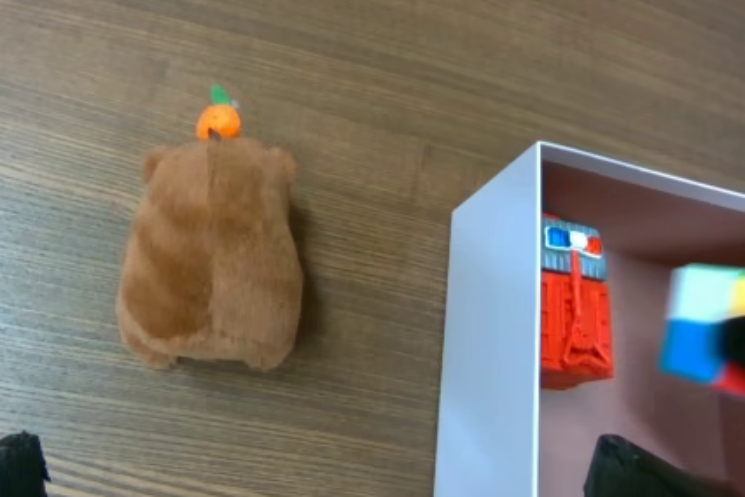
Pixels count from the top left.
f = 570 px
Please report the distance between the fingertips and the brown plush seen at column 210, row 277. I estimate 132 millimeters.
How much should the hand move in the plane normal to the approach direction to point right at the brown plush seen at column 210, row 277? You'd move 41 millimeters left and 29 millimeters down.
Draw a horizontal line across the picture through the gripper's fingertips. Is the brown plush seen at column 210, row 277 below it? No.
